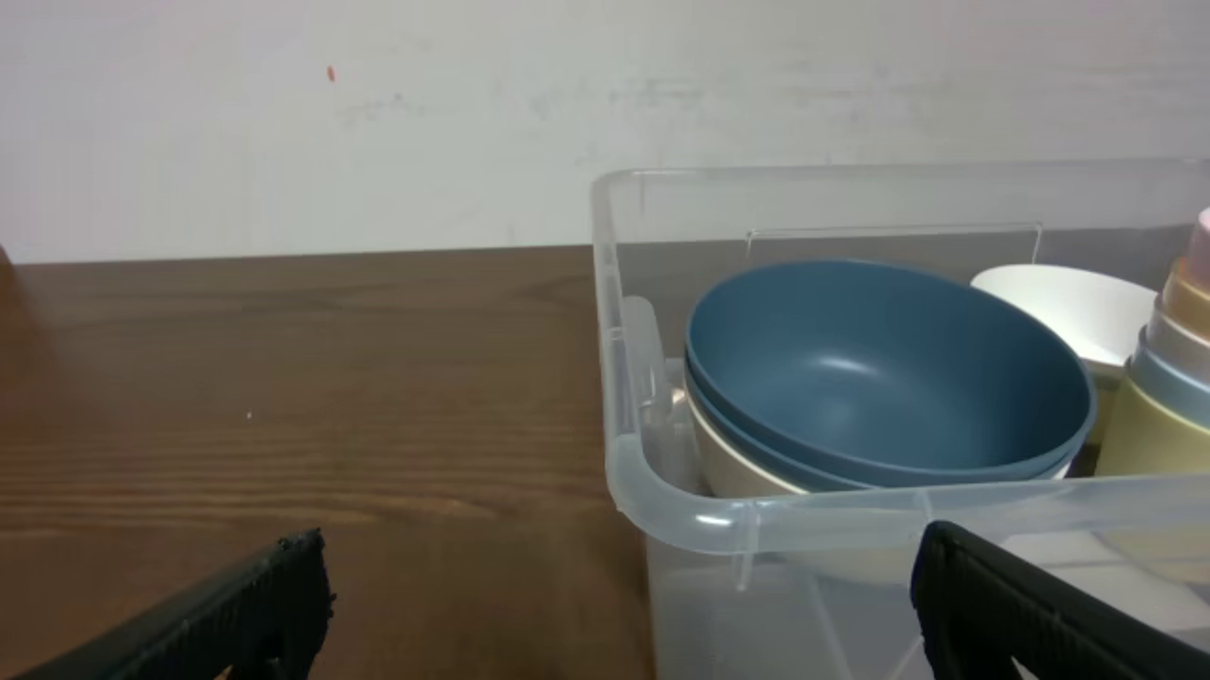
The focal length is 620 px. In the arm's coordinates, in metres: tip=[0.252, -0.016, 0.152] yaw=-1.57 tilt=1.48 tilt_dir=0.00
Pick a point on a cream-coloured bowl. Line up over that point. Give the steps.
Cream-coloured bowl: at (728, 463)
Going straight down, the gripper lands: below the image
Error right in the image ~ 0.050 m
Error up in the image ~ 0.126 m
Image right, in the arm's axes = (cos(yaw), sin(yaw)) = (cos(-1.57), sin(-1.57)) = (0.001, -1.000)
Image up, in the arm's axes = (-sin(yaw), cos(yaw)) = (1.000, 0.001)
Move = error right * image right + error up * image up = 0.050 * (0.001, -1.000) + 0.126 * (1.000, 0.001) = (0.126, -0.050) m
New position = tip + move = (0.252, -0.016) + (0.126, -0.050) = (0.378, -0.066) m
Distance to move = sqrt(0.126**2 + (-0.050)**2) = 0.136 m
Lined up before the move (within 0.02 m)? 0.136 >= 0.02, so no
